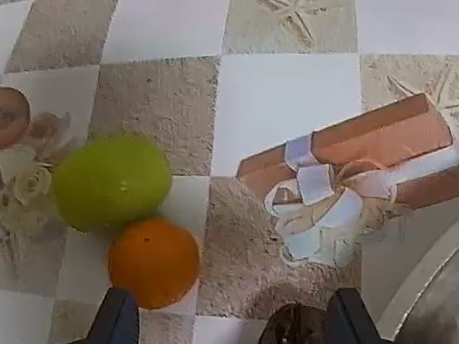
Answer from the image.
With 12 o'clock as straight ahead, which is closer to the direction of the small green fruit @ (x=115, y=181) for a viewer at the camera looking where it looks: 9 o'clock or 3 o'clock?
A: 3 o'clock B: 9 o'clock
B: 9 o'clock
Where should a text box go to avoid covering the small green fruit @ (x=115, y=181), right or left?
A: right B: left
A: right
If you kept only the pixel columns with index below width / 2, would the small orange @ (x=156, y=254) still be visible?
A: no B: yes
B: yes
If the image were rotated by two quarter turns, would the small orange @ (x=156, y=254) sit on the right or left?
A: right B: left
A: right
